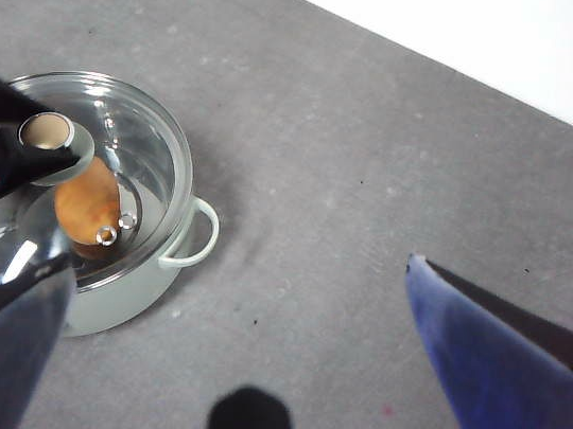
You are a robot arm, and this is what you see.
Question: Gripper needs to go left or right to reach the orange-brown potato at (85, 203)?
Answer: left

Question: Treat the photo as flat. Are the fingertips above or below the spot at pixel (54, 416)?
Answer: above

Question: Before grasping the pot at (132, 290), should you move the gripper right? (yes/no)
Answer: no

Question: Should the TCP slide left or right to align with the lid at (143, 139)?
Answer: left

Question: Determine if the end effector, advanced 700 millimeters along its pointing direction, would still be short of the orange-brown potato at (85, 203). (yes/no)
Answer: no

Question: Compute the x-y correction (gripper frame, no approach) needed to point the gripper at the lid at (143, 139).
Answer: 10.2 centimeters to the left, 7.6 centimeters down

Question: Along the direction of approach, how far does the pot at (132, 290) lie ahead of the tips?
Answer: 24.9 centimeters

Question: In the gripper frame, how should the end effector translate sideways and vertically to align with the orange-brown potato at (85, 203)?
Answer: 14.8 centimeters to the left, 11.9 centimeters down

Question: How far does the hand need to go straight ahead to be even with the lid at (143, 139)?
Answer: 36.7 centimeters

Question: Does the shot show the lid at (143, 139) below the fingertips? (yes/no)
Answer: no

